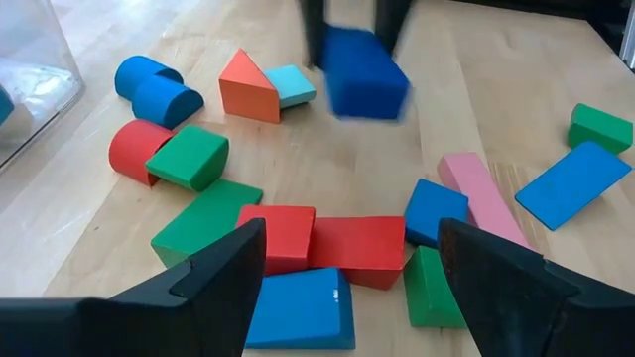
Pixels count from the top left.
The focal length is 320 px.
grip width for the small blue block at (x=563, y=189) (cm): 3.0
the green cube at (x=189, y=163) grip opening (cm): 3.5
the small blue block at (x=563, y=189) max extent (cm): 6.5
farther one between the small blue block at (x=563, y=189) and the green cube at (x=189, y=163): small blue block
